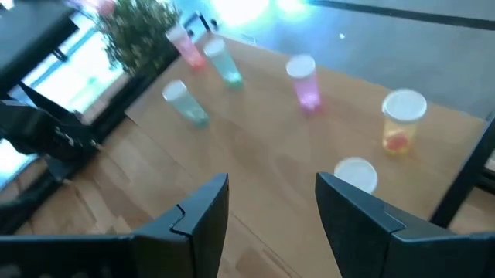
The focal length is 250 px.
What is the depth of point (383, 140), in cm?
23.0
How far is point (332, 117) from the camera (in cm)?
26.1
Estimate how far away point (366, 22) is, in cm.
163.9
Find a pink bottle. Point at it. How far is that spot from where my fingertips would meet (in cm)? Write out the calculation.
Where the fingertips would meet: at (277, 181), depth ≈ 10.9 cm
Pink bottle: at (178, 35), depth ≈ 33.5 cm
Ahead = object depth − fingertip depth = 33.5 − 10.9 = 22.6 cm
Right of the fingertips ≈ -11.1 cm
Down from the fingertips ≈ -15.7 cm
Distance = √(ahead² + right² + down²) = √(22.6² + (-11.1)² + (-15.7)²) = 29.7 cm
